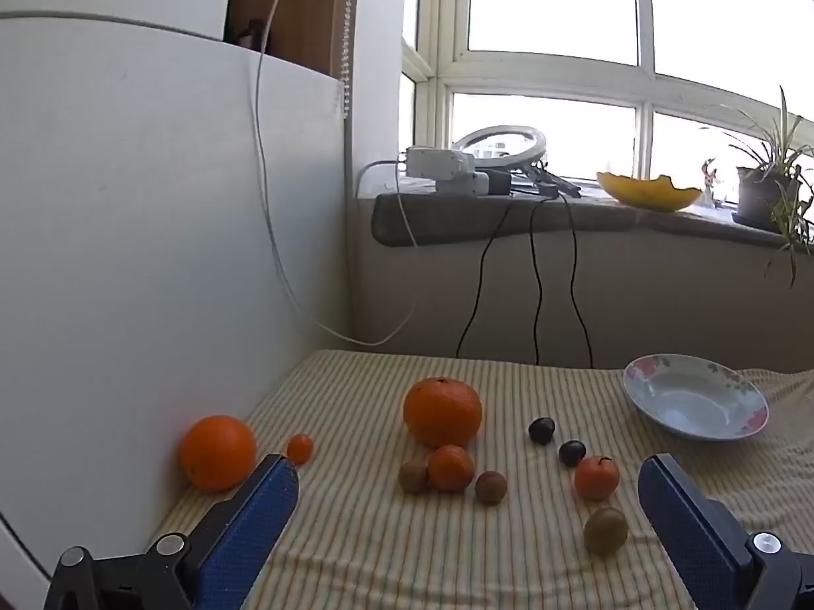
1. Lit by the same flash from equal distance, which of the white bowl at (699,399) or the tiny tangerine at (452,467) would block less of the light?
The tiny tangerine
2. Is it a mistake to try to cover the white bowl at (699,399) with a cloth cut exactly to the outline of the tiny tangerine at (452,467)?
Yes
